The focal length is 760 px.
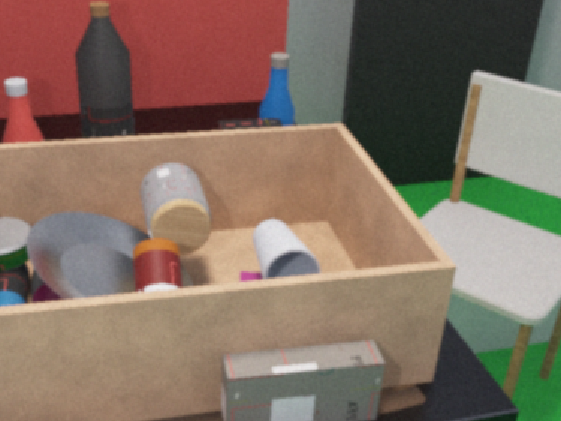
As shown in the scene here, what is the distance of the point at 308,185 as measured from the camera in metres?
1.214

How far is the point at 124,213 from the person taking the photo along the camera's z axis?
115.4 centimetres

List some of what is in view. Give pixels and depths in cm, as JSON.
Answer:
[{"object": "jar", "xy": [175, 207], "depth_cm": 95.9}]

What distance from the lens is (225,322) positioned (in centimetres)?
81.2

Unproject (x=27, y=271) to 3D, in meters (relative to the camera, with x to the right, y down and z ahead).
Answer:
(-0.346, 0.083, 1.025)

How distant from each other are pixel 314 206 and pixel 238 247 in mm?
151

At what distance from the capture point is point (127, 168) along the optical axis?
1.118 meters

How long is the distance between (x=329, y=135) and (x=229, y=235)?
0.221 m

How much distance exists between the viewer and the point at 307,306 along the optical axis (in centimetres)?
83.0

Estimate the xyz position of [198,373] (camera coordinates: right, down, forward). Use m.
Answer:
(-0.092, 0.181, 0.838)

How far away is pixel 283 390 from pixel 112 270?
0.885ft

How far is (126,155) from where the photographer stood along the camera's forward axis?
1.107 metres

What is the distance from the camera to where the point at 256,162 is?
116.9 cm

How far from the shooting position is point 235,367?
2.661 feet
